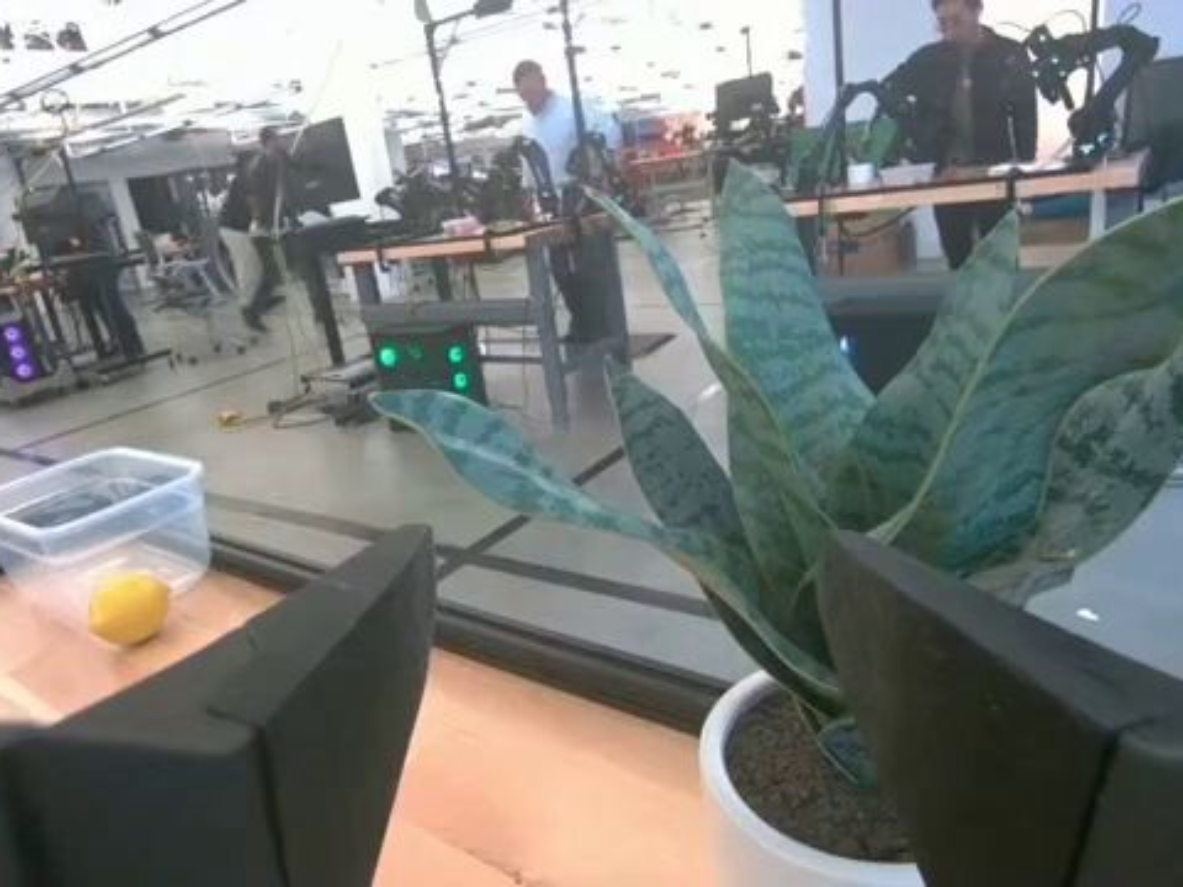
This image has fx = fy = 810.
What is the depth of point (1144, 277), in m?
0.104
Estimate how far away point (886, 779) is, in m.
0.091
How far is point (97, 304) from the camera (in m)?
4.637
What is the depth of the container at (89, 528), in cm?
57.1
